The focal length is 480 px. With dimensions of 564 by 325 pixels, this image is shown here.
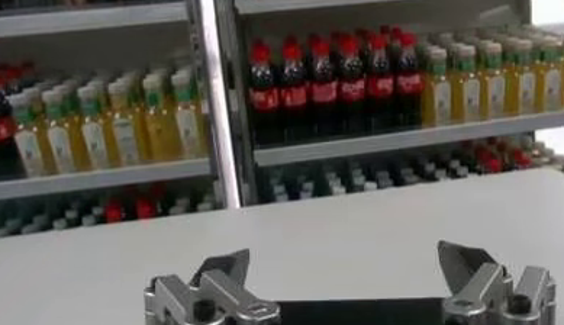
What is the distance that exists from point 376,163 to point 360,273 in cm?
97.7

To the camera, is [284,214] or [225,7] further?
[225,7]

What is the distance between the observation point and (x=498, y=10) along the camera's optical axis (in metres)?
1.44

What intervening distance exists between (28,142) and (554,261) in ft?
3.67

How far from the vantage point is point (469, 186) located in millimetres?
617

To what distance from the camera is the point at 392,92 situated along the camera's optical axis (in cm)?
115.2

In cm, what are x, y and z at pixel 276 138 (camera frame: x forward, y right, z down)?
(118.1, -1.1, -5.8)

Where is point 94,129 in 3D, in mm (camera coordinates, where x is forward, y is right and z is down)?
(1157, -426, -76)

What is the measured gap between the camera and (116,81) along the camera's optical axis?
1172 millimetres

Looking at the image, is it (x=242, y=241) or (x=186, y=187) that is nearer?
(x=242, y=241)

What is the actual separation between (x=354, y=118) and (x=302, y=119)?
128 mm

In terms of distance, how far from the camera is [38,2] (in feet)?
3.67

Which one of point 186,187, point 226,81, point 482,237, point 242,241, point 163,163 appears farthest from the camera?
point 186,187

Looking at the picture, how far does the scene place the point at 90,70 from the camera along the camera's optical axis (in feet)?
4.75

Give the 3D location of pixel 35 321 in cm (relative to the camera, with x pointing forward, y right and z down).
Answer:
(45.3, -21.7, 14.1)

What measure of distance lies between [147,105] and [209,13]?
296mm

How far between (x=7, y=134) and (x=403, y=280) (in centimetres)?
104.7

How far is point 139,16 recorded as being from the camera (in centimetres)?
109.0

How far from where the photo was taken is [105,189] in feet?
4.62

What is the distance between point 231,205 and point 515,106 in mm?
744

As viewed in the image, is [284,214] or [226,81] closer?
[284,214]

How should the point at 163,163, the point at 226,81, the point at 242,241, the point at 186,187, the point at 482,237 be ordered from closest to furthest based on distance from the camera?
the point at 482,237, the point at 242,241, the point at 226,81, the point at 163,163, the point at 186,187

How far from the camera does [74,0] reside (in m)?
1.11
